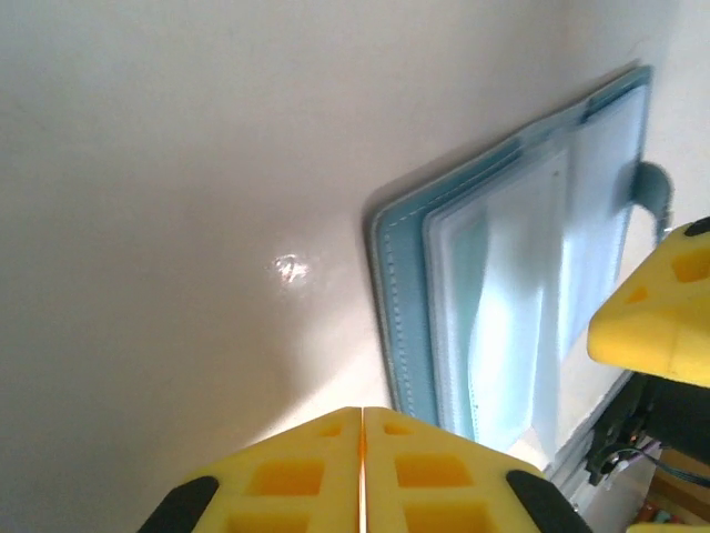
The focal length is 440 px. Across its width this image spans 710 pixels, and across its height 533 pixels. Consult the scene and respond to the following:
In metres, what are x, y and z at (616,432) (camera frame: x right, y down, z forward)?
(0.205, 0.131, 0.340)

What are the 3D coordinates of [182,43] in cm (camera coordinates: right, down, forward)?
(-2.4, -3.1, 6.1)

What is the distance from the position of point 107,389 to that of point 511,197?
10.8cm

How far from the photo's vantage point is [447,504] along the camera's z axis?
0.057m

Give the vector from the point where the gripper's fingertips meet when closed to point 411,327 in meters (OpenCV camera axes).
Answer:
(0.013, -0.019, 0.019)

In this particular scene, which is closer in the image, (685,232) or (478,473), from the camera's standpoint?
(478,473)

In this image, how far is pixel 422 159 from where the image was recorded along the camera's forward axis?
0.103 meters

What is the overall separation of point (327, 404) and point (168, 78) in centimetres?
7.8

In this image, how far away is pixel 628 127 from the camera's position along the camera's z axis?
0.175m

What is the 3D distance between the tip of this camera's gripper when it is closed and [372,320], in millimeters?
26

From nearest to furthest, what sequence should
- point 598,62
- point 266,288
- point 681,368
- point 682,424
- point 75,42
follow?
point 75,42 → point 266,288 → point 681,368 → point 598,62 → point 682,424

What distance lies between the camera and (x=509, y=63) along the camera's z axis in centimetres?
11.5

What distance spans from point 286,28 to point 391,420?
71mm

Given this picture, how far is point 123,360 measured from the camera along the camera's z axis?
69 millimetres

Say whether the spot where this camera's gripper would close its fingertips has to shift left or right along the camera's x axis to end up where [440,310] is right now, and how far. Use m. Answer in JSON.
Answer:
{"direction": "right", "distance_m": 0.021}

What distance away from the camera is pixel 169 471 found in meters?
0.081

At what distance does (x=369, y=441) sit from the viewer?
7.3cm

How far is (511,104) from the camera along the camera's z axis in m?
0.121

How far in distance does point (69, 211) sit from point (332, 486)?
0.170 ft

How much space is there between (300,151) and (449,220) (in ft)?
0.139

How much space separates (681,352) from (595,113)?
0.087 m

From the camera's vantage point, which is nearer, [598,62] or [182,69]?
[182,69]

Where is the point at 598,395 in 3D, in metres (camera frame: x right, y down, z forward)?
(0.169, 0.090, 0.301)

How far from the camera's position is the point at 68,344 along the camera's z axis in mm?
63

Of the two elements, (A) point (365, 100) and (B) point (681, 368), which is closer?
(A) point (365, 100)

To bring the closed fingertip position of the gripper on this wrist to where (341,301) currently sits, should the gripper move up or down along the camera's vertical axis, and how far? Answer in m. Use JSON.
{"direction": "up", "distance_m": 0.027}

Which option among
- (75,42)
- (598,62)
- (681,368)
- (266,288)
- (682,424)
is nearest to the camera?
(75,42)
